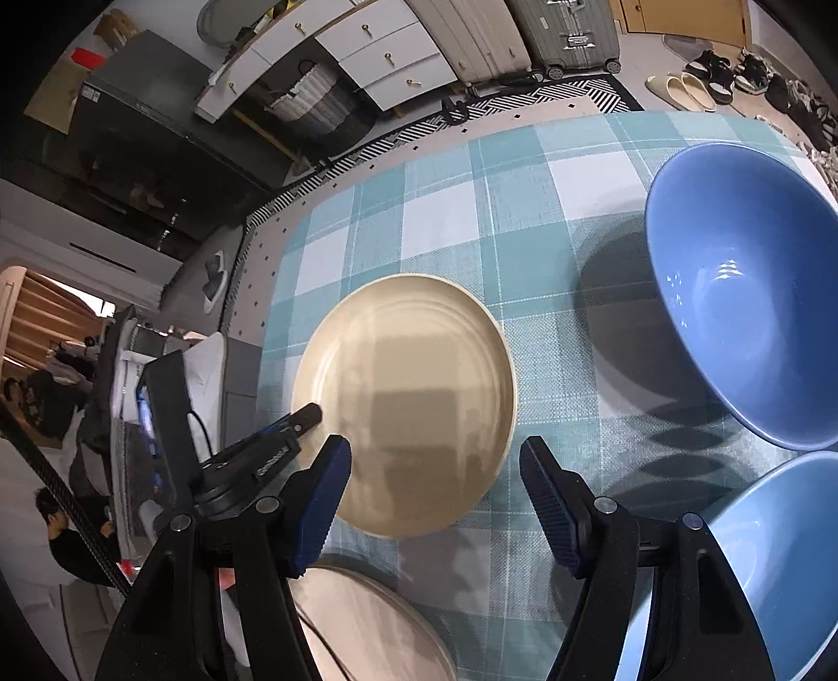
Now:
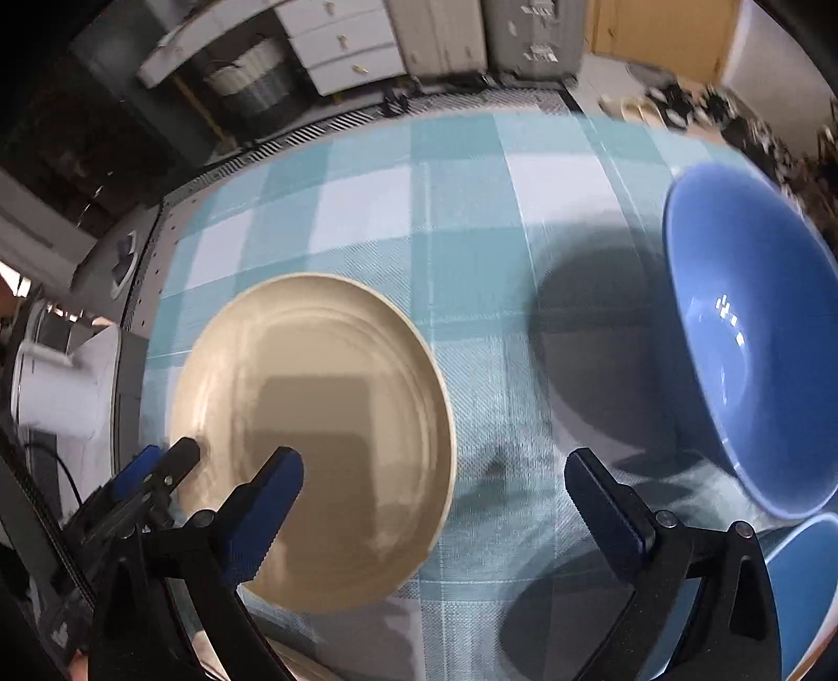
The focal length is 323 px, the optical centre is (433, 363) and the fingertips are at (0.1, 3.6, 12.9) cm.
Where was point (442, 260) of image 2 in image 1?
[505, 254]
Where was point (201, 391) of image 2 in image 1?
[320, 370]
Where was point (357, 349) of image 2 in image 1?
[445, 330]
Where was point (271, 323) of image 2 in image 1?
[376, 315]
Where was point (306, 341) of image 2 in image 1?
[405, 327]
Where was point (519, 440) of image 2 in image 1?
[570, 391]
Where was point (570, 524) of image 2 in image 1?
[612, 462]
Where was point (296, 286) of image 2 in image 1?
[394, 285]
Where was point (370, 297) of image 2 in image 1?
[453, 289]
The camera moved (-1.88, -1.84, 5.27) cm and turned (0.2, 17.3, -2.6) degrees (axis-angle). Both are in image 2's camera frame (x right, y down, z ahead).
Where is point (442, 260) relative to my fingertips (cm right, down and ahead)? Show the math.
Same point in image 1: (505, 254)
Lens distortion: too large to triangulate
Depth ~ 19.1 cm
Right of the camera ~ 0.5 cm
Down from the camera ~ -6.3 cm
From the fingertips = (right, down, depth) - fingertips = (0.5, -6.3, 19.1) - (0.1, 3.6, 12.9) = (0.4, -9.9, 6.2) cm
Would the fingertips close on that exact spot? no
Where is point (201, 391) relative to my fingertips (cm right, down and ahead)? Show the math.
Same point in image 1: (320, 370)
Lens distortion: too large to triangulate
Depth ~ 18.2 cm
Right of the camera ~ -16.3 cm
Down from the camera ~ 1.9 cm
From the fingertips = (right, down, depth) - fingertips = (-16.3, 1.9, 18.2) - (0.1, 3.6, 12.9) = (-16.4, -1.7, 5.3) cm
Would the fingertips close on that exact spot? no
